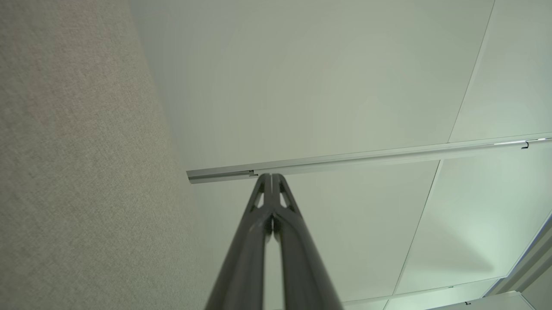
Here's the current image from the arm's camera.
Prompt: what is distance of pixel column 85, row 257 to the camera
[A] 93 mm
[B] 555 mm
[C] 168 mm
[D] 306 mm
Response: [C]

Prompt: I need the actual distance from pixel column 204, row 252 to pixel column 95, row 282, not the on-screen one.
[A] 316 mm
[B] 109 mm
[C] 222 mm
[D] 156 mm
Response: [A]

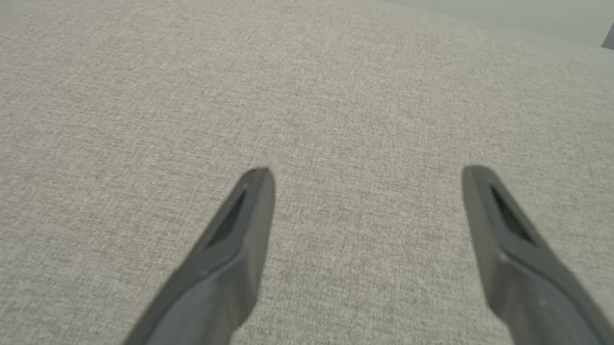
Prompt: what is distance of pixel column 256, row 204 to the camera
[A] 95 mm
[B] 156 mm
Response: [A]

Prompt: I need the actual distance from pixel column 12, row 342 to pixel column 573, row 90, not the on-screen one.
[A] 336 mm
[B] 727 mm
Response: [A]

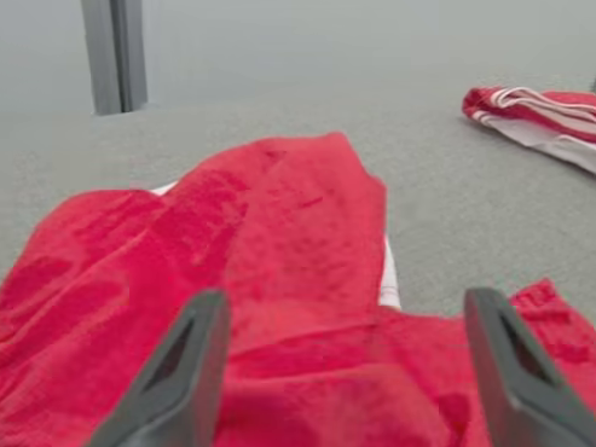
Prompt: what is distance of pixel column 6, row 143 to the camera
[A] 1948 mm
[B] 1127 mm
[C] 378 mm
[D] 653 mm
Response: [C]

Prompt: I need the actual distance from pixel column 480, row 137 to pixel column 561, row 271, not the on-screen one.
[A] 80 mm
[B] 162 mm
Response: [B]

